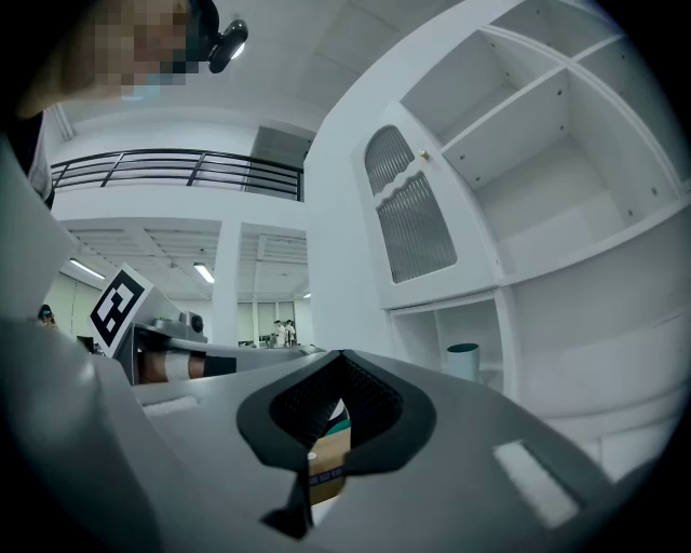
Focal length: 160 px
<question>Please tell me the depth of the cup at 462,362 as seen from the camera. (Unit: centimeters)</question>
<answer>29.0 centimeters</answer>
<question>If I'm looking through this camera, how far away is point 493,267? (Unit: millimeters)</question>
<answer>223 millimeters</answer>
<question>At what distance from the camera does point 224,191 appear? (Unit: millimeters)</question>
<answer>1462 millimeters</answer>
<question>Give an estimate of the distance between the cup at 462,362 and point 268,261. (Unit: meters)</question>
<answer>3.030 meters</answer>
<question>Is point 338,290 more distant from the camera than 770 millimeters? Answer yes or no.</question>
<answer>yes</answer>
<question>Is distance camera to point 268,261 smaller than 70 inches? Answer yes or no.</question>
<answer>no</answer>
